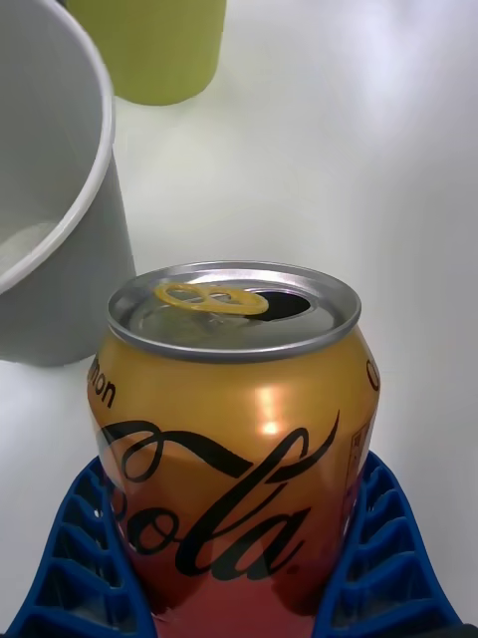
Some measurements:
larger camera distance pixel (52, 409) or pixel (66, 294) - Pixel (52, 409).
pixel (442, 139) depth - 49.7 cm.
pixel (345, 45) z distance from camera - 52.4 cm.
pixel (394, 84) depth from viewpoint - 51.4 cm.
